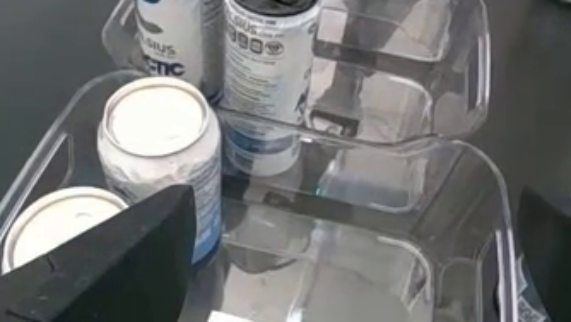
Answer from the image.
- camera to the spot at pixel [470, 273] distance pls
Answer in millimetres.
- 325 millimetres
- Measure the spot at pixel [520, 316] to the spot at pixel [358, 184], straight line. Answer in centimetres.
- 14.2 centimetres
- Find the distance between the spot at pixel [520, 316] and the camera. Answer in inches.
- 14.0 inches
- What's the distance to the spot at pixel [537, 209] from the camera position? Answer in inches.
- 3.9 inches
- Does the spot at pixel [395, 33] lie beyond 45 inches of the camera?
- No
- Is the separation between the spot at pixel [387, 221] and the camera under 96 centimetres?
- Yes
